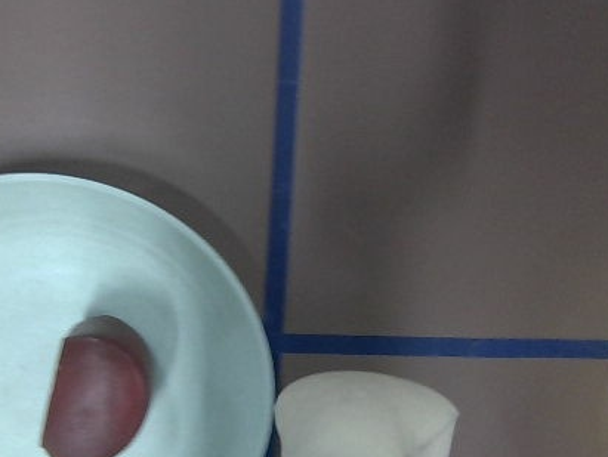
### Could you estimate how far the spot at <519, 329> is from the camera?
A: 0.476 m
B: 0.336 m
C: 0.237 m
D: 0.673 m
B

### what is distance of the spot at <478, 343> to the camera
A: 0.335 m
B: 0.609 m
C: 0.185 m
A

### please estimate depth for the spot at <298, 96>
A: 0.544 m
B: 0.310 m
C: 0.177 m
B

